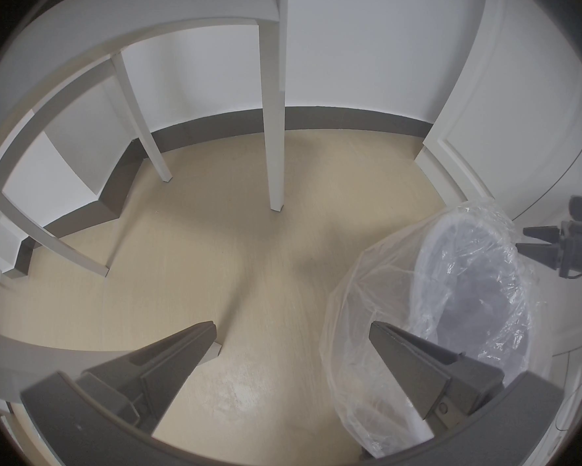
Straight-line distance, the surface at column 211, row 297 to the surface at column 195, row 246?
My estimate is 4.9 inches.
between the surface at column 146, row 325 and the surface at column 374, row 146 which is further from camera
The surface at column 374, row 146 is more distant.
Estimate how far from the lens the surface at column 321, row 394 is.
Maybe 8.9 inches.
